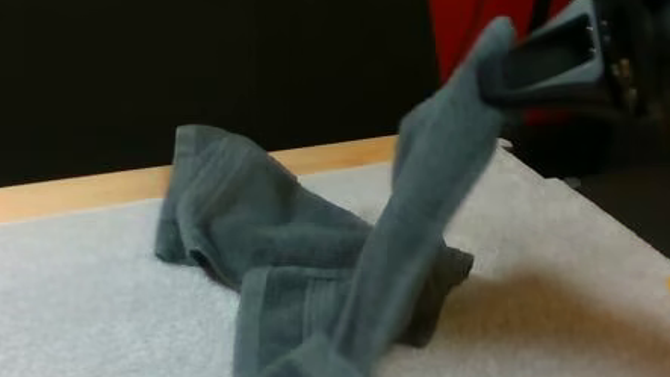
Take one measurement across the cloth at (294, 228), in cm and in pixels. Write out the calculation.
True size: about 25.1 cm
Opposite edges: (167, 201), (468, 267)
Size in pixels = sqrt((468 - 167)^2 + (267 - 201)^2) = 308 px
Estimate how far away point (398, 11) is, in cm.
115.5
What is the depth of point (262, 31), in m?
1.05
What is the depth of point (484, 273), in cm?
78.4
